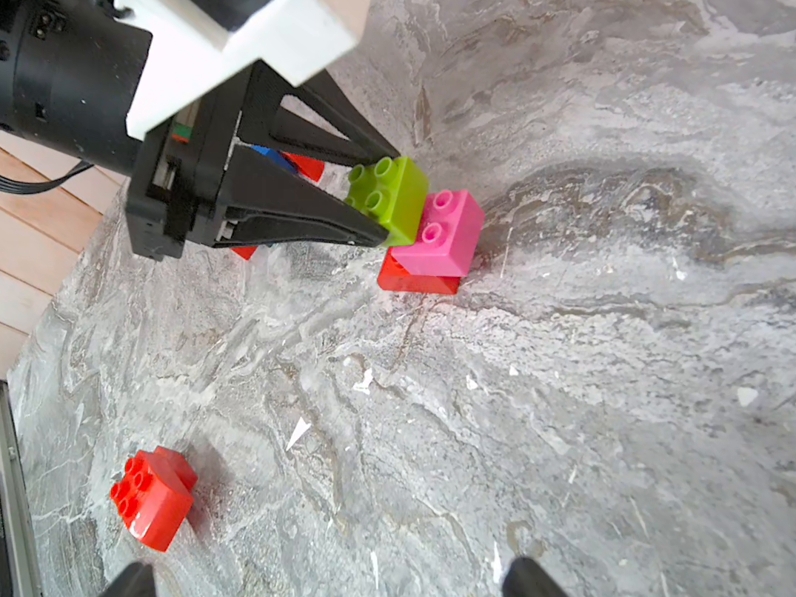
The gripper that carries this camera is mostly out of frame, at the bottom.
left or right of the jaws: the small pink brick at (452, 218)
Right.
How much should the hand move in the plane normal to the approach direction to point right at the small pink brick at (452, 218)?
Right by 51 millimetres / up by 22 millimetres.
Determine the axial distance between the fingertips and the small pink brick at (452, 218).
Approximately 151 millimetres.
